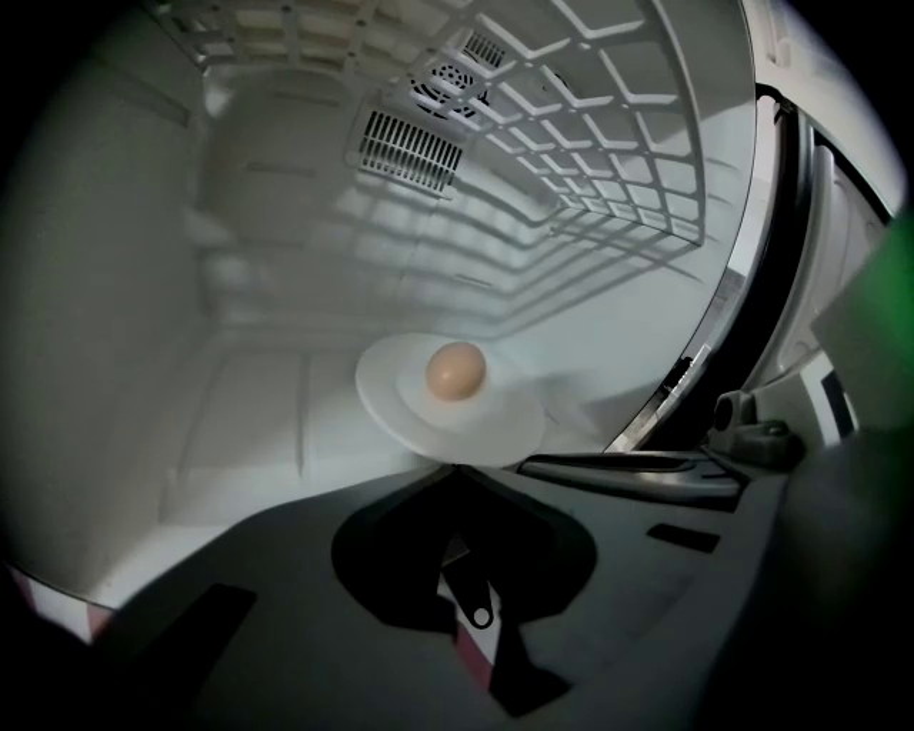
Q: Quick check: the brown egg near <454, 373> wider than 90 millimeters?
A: no
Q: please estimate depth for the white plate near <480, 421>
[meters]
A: about 0.142 meters
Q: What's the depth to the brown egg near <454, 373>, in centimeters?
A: about 13.9 centimeters
